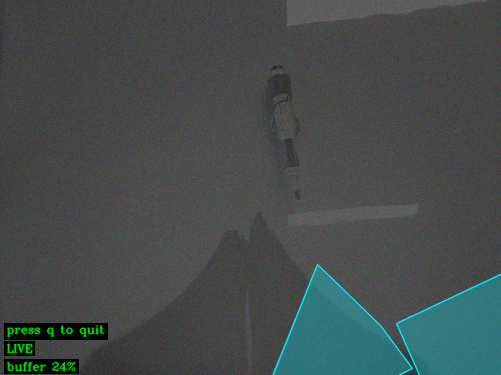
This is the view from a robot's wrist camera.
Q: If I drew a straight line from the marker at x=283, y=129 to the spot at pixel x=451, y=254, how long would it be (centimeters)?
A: 19.4
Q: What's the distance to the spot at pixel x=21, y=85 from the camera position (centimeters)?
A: 41.9
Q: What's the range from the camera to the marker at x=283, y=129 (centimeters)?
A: 36.9
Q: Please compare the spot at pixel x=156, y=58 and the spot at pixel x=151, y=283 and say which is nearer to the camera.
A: spot at pixel x=151, y=283
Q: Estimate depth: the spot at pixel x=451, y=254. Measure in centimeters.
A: 35.8
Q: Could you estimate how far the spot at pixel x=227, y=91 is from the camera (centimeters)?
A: 40.8
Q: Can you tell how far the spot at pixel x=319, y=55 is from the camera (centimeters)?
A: 41.2
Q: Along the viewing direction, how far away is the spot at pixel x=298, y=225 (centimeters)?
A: 37.2
